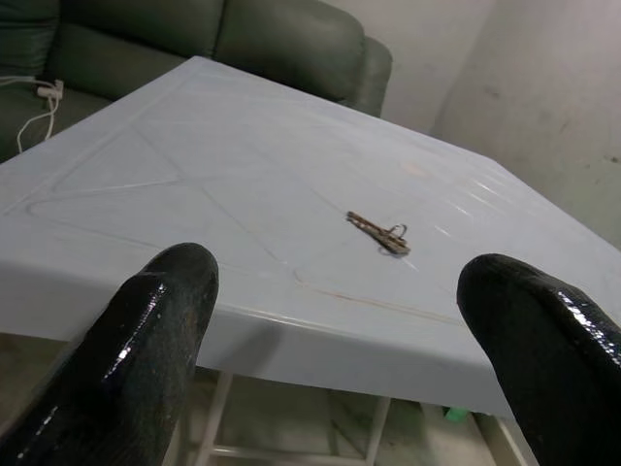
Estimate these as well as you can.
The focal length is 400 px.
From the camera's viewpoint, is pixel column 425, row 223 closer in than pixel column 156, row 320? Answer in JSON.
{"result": false}
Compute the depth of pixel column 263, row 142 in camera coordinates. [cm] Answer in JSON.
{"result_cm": 45.4}
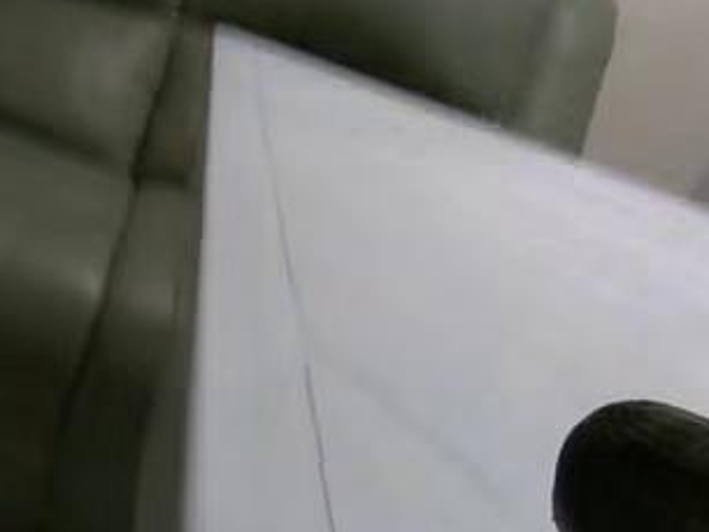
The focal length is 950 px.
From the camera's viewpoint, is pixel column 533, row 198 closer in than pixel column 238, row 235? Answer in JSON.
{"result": false}
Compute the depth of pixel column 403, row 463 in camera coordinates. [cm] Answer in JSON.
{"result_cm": 27.6}
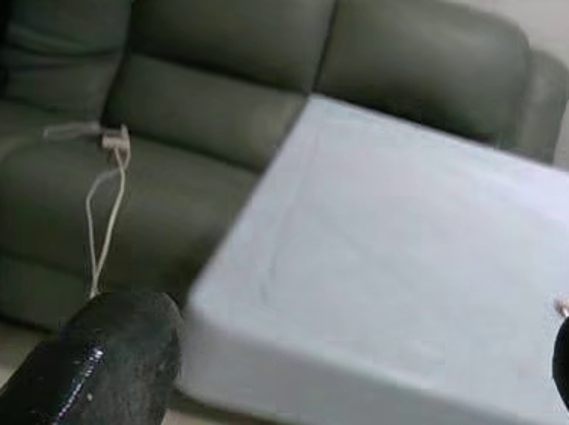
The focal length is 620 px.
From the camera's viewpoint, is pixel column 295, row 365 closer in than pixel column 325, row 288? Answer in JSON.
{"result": true}
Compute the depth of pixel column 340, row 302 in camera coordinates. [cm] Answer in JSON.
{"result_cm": 34.8}
